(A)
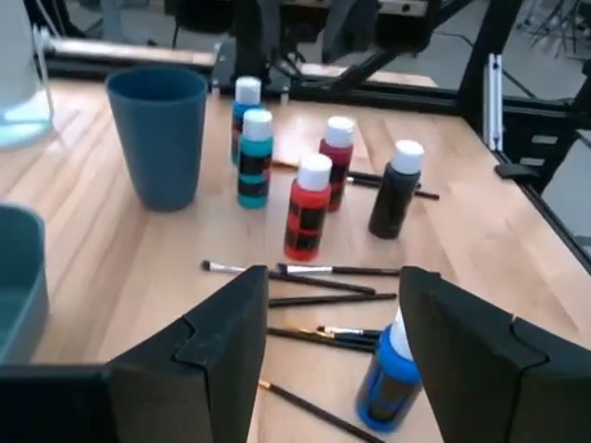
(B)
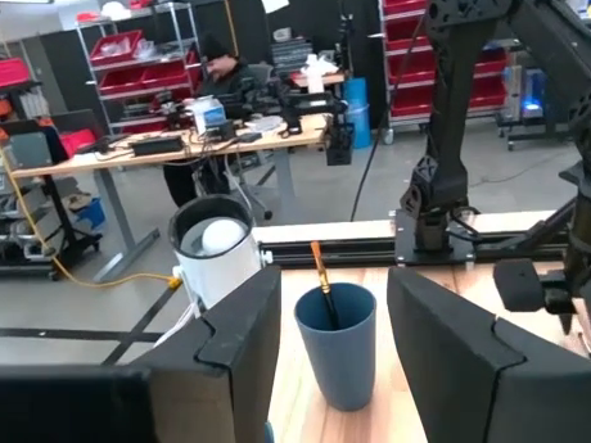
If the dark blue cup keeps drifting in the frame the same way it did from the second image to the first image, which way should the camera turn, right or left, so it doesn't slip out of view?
left
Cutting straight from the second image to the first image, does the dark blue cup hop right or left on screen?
left
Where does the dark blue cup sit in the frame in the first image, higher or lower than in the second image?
higher
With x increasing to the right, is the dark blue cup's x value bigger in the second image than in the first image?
yes
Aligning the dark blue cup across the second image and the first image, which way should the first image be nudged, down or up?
down
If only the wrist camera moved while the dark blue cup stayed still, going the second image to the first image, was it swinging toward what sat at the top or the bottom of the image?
the bottom
